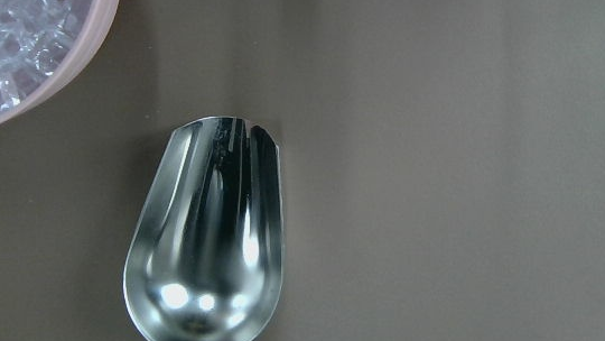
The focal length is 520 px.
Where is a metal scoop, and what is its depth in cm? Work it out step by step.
Pixel: (204, 260)
Edge pixels: (130, 246), (282, 252)
Span in pixels = √((282 − 130)² + (252 − 246)²) = 152 px
True span ≈ 9.5 cm
Depth = focal length × true span / span in pixels = 520 × 9.5 / 152 = 32.5 cm
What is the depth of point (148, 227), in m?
0.326
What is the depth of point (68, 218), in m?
0.354
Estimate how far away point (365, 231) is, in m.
0.354
